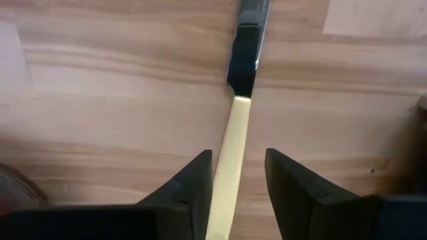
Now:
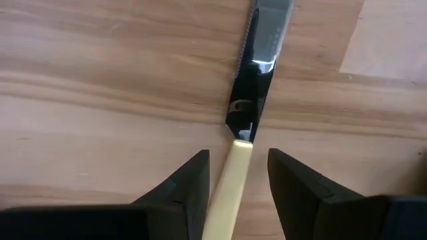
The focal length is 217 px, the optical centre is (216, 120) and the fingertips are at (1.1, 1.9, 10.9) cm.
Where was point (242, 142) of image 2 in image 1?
[241, 97]
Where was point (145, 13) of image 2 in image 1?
out of view
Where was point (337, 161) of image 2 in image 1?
[331, 117]
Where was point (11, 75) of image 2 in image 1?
[64, 48]
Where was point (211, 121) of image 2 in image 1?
[214, 81]
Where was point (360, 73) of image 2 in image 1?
[342, 33]
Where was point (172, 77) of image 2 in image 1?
[182, 44]
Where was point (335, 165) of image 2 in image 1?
[329, 122]
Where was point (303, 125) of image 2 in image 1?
[295, 83]
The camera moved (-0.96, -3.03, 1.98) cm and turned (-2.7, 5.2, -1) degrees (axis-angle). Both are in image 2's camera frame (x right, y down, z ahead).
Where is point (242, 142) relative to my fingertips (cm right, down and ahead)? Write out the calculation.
In image 1: (241, 97)
Lens distortion: small
Without the rotation = (241, 97) rotated by (2.7, -5.2, 1) degrees = (222, 87)
Parallax in y = 87 - 142 = -55 px
Pixels from centre = 87 - 120 = -33 px
Depth = (focal length × move down - pixels from centre × move ahead) / parallax = (217 × (-3.03) - (-33) × 1.98) / (-55) = (-657.51 - (-65.34)) / (-55) = -592.17 / (-55) = 10.8 cm
Right of the camera = (x - centre x) × depth / focal length = (242 - 216) × 10.8 / 217 = 1.3 cm
Down from the camera = (y - centre y) × depth / focal length = (142 - 120) × 10.8 / 217 = 1.1 cm
Offset = (right, down, depth) - fingertips = (1.3, 1.1, 10.8) - (1.1, 1.9, 10.9) = (0.2, -0.8, -0.1) cm
Between the fingers? yes
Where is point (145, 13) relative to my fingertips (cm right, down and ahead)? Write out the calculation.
In image 1: out of view, so can't triangulate
Estimated depth ≈ 9.0 cm
Right of the camera = (x - centre x) × depth / focal length = (145 - 216) × 9.0 / 217 = -2.9 cm
Down from the camera = (y - centre y) × depth / focal length = (13 - 120) × 9.0 / 217 = -4.4 cm
Offset = (right, down, depth) - fingertips = (-2.9, -4.4, 9.0) - (1.1, 1.9, 10.9) = (-4.0, -6.3, -1.9) cm
Between the fingers? no
